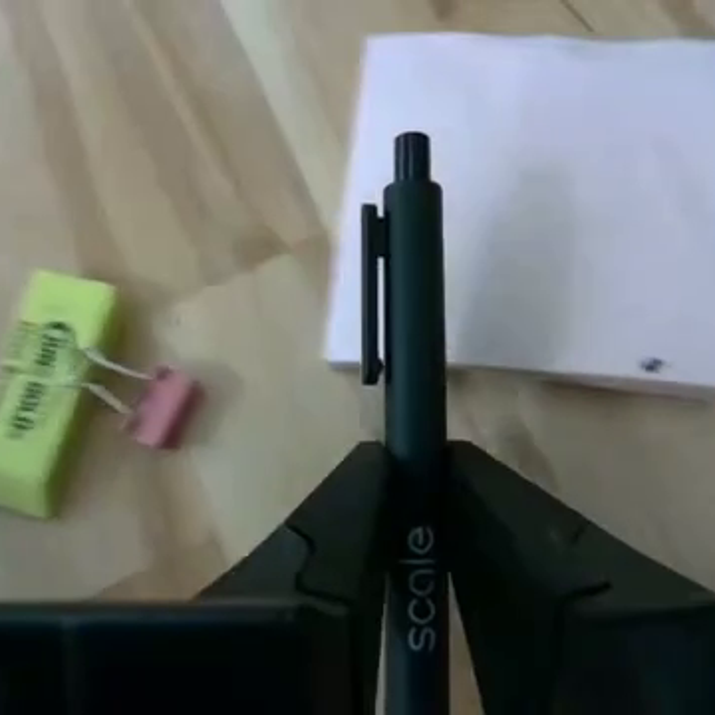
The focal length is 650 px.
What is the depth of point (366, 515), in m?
0.077
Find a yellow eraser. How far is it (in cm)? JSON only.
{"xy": [26, 420], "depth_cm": 13.0}
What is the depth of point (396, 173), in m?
0.109
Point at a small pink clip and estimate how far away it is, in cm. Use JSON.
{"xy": [171, 390], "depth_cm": 13.1}
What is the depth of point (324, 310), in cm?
13.4
